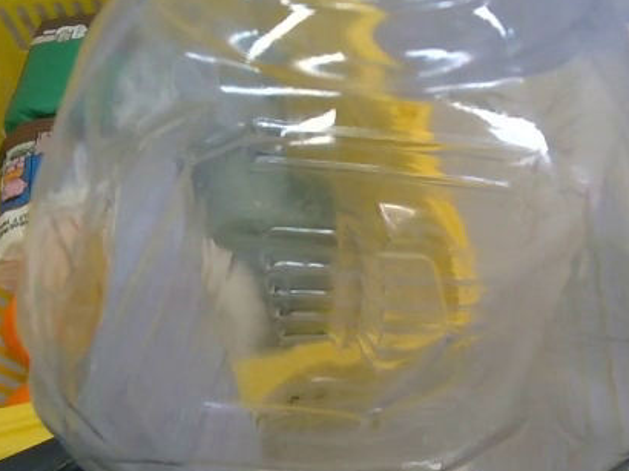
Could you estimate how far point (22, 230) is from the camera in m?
0.440

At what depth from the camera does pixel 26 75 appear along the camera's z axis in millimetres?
525

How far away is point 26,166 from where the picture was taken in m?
0.467

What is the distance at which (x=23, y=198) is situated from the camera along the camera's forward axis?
0.451 m

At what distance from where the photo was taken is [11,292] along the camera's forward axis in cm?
47.2

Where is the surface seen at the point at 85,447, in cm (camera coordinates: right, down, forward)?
(-3.5, 3.3, 9.5)

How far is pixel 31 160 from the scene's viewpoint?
0.469 m

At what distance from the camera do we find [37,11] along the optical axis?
56.2 centimetres

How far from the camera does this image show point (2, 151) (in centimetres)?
49.2

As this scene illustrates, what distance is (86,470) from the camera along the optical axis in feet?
0.315
